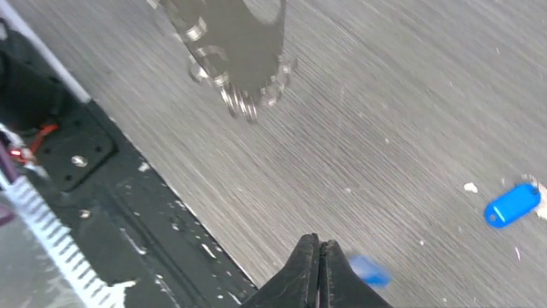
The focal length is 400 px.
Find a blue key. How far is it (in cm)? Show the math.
Location: (518, 202)
Edge pixels: (488, 222), (537, 189)
Size in pixels = sqrt((537 - 488)**2 + (222 - 189)**2) = 59 px
Real size ~ 4.8 cm
Distance = focal length * real size / size in pixels = 400 * 4.8 / 59 = 32.5 cm
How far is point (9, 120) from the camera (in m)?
0.363
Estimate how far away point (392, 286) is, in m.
0.329
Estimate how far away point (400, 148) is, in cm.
35.2
